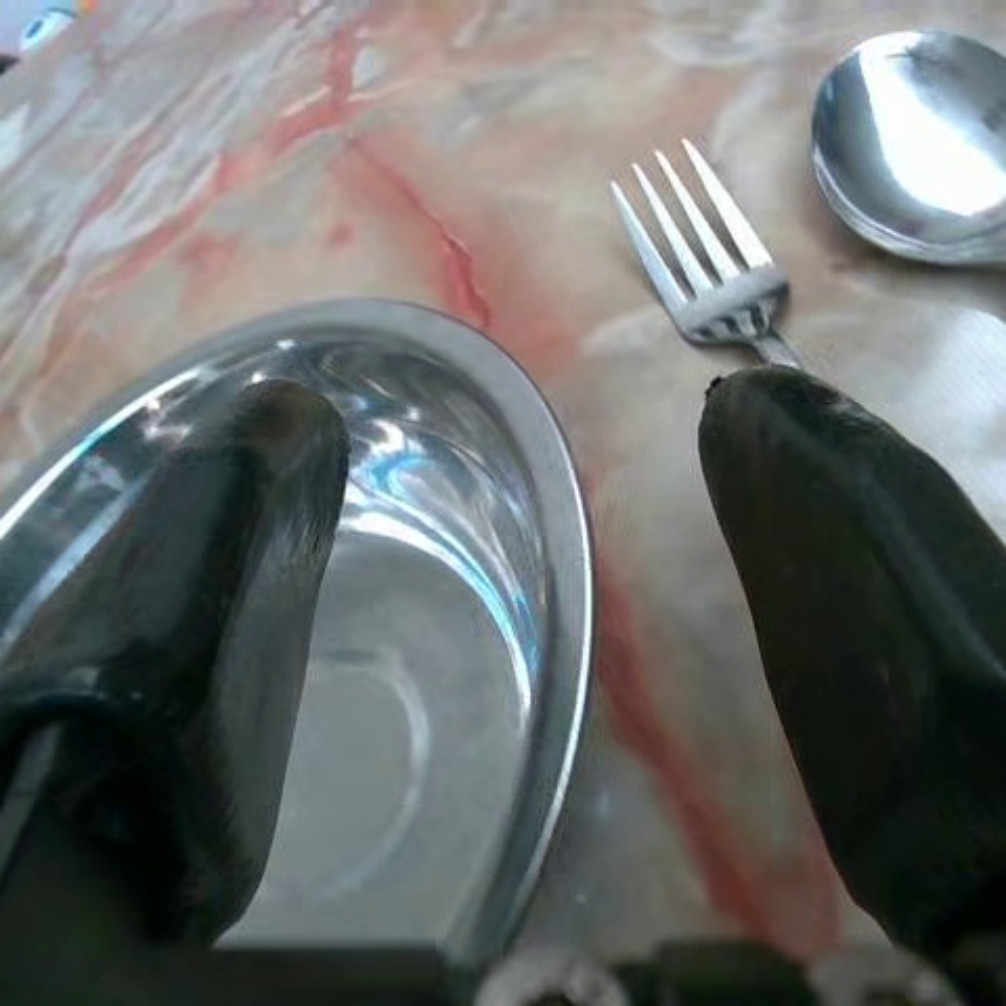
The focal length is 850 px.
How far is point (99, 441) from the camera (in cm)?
17.8
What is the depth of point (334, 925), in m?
0.14
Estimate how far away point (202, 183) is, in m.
0.36
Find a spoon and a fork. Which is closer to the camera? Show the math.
Spoon: pixel (937, 145), depth ≈ 14.9 cm
Fork: pixel (724, 304), depth ≈ 17.2 cm
Compare the depths: 14.9 < 17.2
Closer: spoon
